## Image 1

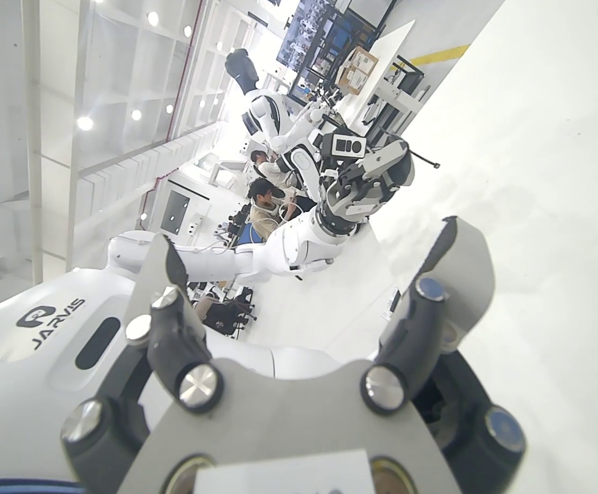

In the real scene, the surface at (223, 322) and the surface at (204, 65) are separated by 15 feet, point to point.
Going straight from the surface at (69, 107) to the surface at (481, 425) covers 12 feet.
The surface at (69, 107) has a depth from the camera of 8 feet.
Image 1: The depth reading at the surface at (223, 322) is 11 feet.
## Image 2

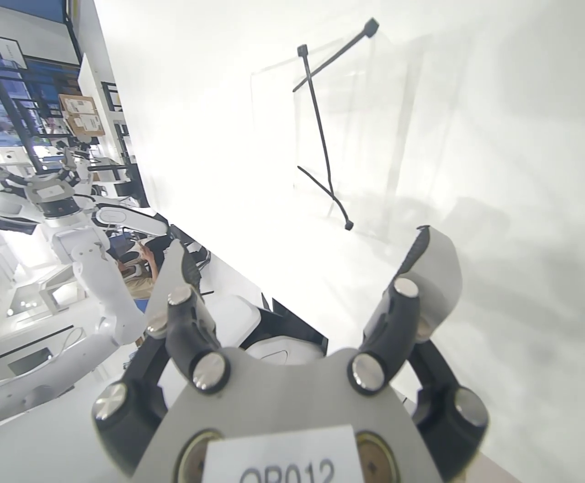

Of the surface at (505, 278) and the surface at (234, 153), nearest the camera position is the surface at (505, 278).
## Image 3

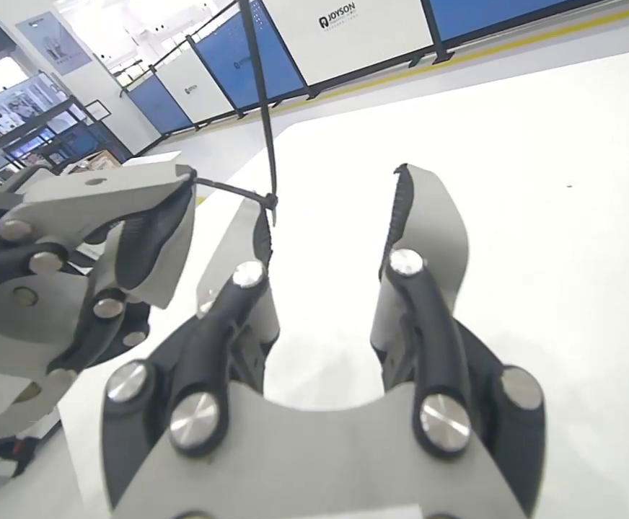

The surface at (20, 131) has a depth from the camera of 10 feet.
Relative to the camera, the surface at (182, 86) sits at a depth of 10 feet.
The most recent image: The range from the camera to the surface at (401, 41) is 5 feet.
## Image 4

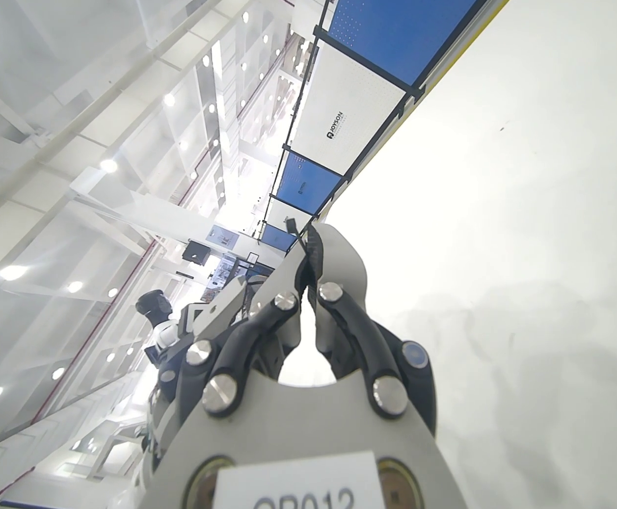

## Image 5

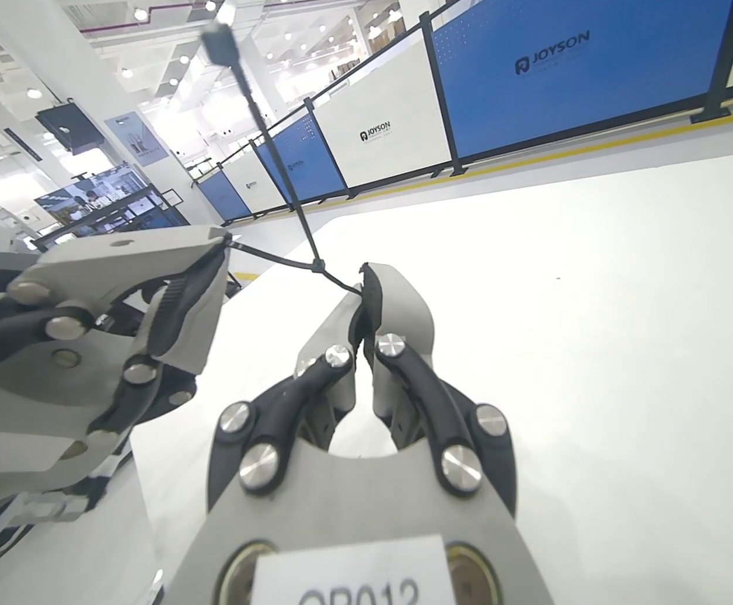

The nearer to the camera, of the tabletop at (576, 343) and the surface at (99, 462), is the surface at (99, 462).
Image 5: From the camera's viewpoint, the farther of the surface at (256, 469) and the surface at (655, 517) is the surface at (655, 517).
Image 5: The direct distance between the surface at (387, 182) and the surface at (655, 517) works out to 8 feet.
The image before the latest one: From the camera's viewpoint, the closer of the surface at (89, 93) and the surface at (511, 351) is the surface at (511, 351).
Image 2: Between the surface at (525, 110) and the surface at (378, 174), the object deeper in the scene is the surface at (378, 174).
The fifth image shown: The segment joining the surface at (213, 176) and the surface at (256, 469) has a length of 14 feet.
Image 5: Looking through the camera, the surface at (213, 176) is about 11 feet away.
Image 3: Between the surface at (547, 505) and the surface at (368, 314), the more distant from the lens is the surface at (368, 314).
